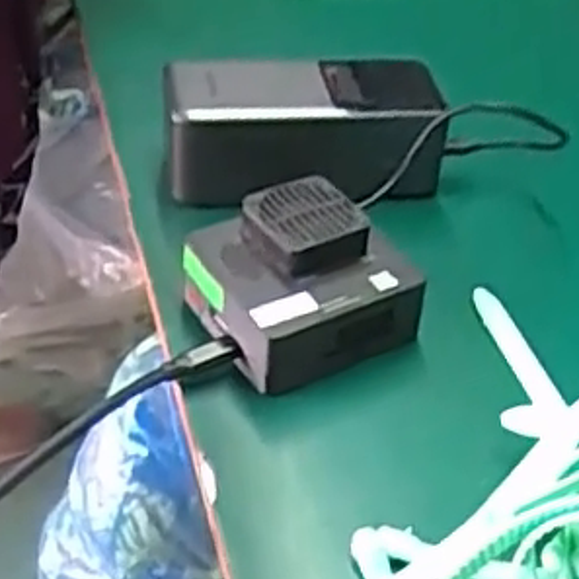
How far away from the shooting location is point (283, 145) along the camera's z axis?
1.665 feet

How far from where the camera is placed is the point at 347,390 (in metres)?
0.44

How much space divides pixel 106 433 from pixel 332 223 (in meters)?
0.68

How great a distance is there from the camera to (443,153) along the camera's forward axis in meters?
0.53

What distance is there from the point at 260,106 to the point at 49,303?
104.0cm

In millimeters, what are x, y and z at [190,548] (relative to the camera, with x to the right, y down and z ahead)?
(-94, 246, 1032)

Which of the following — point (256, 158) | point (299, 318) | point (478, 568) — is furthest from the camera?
point (256, 158)

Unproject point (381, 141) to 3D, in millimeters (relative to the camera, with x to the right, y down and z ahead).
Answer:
(43, -70, 515)

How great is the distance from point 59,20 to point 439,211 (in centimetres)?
152.8

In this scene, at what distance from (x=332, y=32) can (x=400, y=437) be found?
0.38 metres

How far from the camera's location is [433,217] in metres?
0.54

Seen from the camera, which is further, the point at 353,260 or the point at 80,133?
the point at 80,133

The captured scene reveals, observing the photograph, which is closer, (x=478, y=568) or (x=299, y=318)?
(x=478, y=568)

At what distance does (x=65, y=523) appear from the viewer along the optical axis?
3.721 feet

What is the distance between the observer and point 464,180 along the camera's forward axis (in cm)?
54.5

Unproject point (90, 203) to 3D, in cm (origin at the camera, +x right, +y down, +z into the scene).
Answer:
(-31.4, -13.5, 176.6)

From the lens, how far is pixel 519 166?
548 mm

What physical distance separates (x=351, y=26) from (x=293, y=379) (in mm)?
361

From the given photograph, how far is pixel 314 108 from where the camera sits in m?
0.51

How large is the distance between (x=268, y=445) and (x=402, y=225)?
6.52 inches

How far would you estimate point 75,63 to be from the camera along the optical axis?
1.94 m

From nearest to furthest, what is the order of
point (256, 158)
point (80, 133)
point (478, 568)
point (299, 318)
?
1. point (478, 568)
2. point (299, 318)
3. point (256, 158)
4. point (80, 133)
